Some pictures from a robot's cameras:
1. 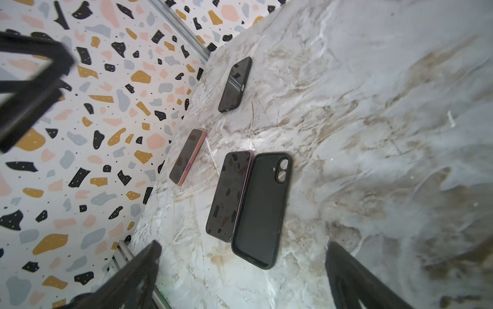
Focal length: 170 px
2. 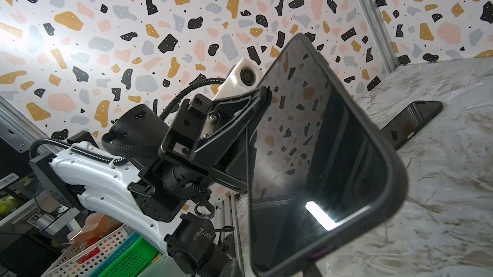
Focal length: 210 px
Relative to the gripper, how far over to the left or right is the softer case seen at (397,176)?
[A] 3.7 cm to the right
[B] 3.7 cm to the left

[A] 3.7 cm to the right

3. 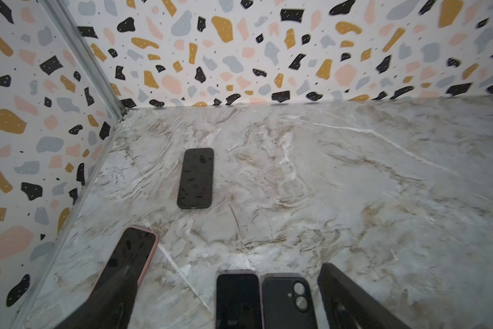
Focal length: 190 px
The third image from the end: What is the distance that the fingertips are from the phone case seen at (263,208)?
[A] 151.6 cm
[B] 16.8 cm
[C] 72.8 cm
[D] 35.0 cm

[B] 16.8 cm

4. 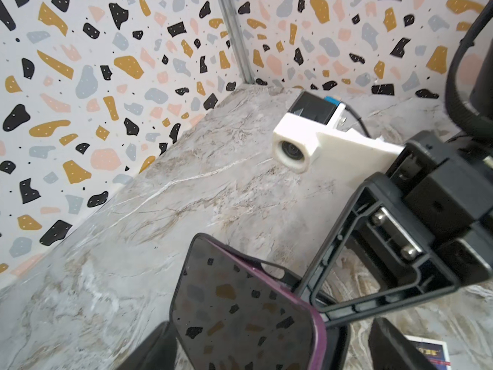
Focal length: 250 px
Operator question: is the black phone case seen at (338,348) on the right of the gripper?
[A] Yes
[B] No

[A] Yes

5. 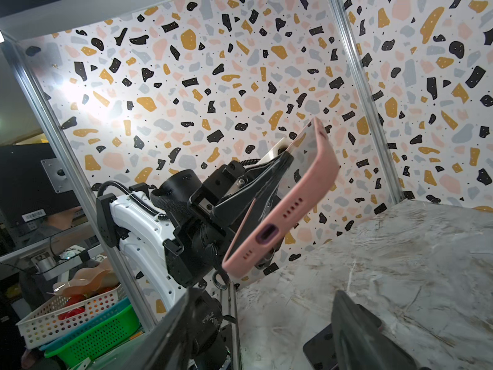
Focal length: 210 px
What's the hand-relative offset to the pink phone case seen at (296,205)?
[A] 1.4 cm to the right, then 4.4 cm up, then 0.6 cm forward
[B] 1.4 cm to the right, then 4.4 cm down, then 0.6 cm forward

[A] 1.4 cm to the right, then 4.4 cm up, then 0.6 cm forward

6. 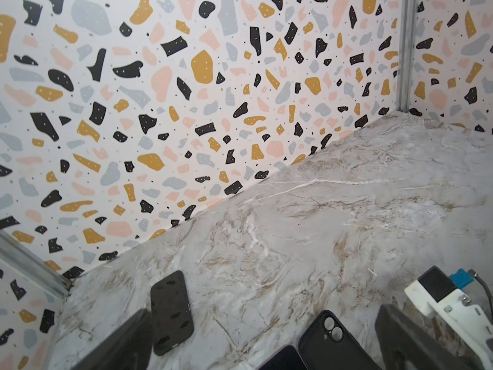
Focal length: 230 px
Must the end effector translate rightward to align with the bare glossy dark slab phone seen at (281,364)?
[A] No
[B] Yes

[B] Yes

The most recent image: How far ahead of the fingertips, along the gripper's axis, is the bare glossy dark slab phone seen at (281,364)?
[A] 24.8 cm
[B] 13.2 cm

[B] 13.2 cm

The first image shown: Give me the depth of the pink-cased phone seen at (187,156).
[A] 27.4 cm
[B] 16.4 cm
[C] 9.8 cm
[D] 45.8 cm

[D] 45.8 cm

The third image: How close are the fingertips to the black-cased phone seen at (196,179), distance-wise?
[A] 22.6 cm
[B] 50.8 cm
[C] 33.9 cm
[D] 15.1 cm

[C] 33.9 cm

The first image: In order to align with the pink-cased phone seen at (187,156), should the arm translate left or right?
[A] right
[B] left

[B] left

